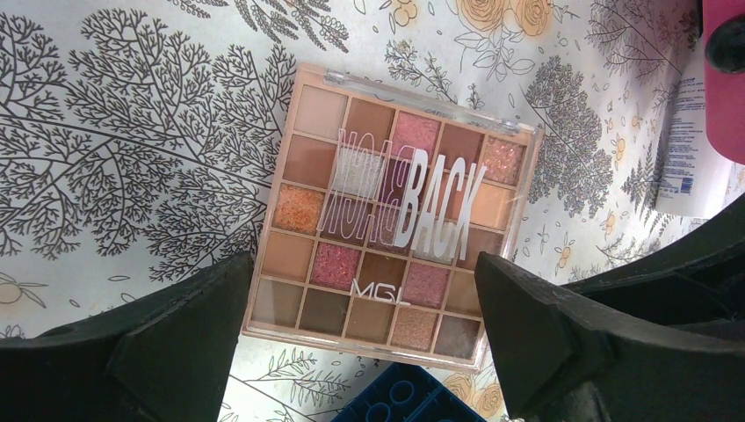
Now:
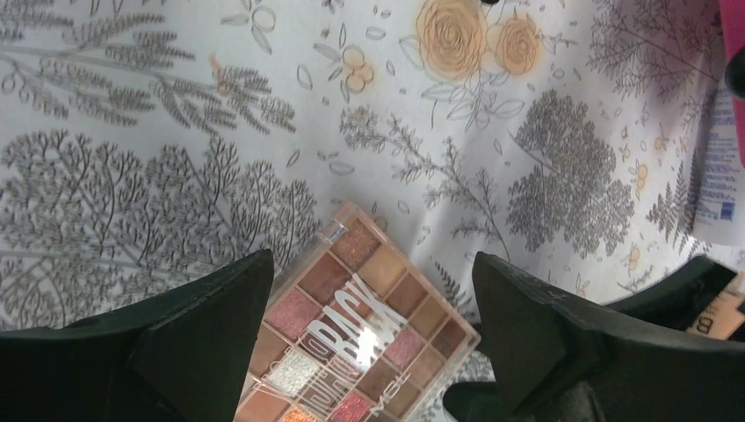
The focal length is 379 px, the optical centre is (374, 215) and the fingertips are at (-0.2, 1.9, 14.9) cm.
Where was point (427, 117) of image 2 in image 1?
[457, 61]
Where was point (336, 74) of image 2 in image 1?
[387, 4]
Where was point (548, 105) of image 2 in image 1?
[553, 69]
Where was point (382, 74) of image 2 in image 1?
[424, 12]
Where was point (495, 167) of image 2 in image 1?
[508, 119]
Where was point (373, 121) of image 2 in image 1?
[413, 56]
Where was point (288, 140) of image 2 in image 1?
[341, 60]
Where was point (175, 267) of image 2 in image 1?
[230, 167]
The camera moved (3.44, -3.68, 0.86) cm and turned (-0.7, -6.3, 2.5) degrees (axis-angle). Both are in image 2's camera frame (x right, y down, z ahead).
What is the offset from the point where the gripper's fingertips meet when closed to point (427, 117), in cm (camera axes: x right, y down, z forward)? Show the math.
Same point in image 1: (457, 61)
Lens distortion: small
Without the rotation = (457, 61) rotated by (0.7, 6.3, -2.5) degrees = (495, 46)
Parallax in y = 46 - 117 = -71 px
Pixels from centre = 46 - 215 = -169 px
Depth = (focal length * move down - pixels from centre * move ahead) / parallax = (379 * (-3.68) - (-169) * 0.86) / (-71) = (-1394.72 - (-145.34)) / (-71) = -1249.38 / (-71) = 17.6 cm
Right of the camera = (x - centre x) * depth / focal length = (427 - 374) * 17.6 / 379 = 2.5 cm
Down from the camera = (y - centre y) * depth / focal length = (117 - 215) * 17.6 / 379 = -4.6 cm
Offset = (right, down, depth) - fingertips = (2.5, -4.6, 17.6) - (-0.2, 1.9, 14.9) = (2.7, -6.5, 2.7) cm
Between the fingers? no
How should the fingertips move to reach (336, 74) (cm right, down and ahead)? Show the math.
Same point in image 1: (387, 4)
Lens distortion: small
Without the rotation = (387, 4) rotated by (0.7, 6.3, -2.5) degrees = (420, -5)
Parallax in x = 420 - 336 = 84 px
Pixels from centre = 420 - 374 = 46 px
Depth = (focal length * move right - pixels from centre * move ahead) / parallax = (379 * 3.44 - 46 * 0.86) / 84 = (1303.76 - 39.56) / 84 = 1264.2 / 84 = 15.1 cm
Right of the camera = (x - centre x) * depth / focal length = (336 - 374) * 15.1 / 379 = -1.5 cm
Down from the camera = (y - centre y) * depth / focal length = (74 - 215) * 15.1 / 379 = -5.6 cm
Offset = (right, down, depth) - fingertips = (-1.5, -5.6, 15.1) - (-0.2, 1.9, 14.9) = (-1.3, -7.5, 0.2) cm
Between the fingers? no
